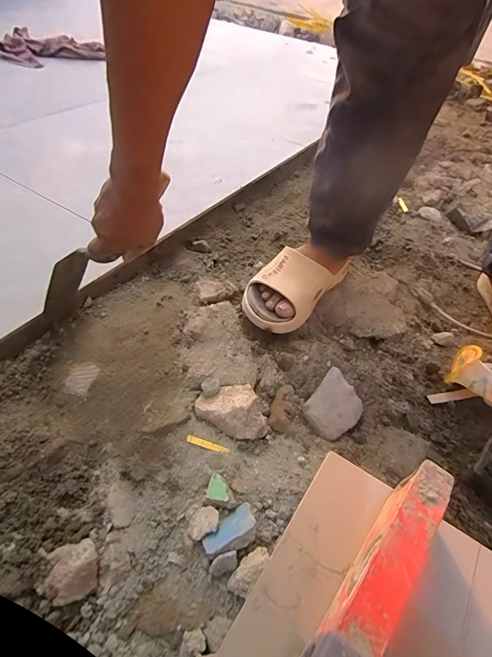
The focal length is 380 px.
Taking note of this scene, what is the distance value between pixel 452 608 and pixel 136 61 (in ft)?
1.533

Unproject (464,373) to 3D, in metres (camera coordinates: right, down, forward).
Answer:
(0.313, 0.065, 0.539)

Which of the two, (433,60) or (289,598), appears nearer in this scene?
(289,598)

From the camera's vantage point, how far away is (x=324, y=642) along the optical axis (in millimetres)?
190

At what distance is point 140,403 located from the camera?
1.629ft

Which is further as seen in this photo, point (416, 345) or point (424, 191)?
point (424, 191)

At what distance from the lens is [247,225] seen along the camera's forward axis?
0.786 m

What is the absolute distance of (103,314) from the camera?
0.568 m

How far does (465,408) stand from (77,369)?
21.67 inches

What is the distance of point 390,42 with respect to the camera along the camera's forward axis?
0.390 meters

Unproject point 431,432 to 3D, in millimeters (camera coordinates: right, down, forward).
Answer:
(254, 143, 516)

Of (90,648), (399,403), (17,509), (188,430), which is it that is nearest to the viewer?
(90,648)

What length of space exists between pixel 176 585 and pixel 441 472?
28.0 centimetres

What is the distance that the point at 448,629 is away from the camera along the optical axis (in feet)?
0.787

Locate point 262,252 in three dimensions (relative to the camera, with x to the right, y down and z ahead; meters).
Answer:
(0.033, -0.147, 0.727)

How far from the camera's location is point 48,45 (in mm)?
1294

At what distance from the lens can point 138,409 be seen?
1.615 ft

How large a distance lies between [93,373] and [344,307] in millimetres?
409

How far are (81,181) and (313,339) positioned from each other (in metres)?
0.571

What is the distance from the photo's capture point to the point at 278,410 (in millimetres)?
504

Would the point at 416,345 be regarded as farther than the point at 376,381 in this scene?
Yes

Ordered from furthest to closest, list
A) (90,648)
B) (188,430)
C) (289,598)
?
(188,430), (90,648), (289,598)

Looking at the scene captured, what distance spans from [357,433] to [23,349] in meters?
0.463
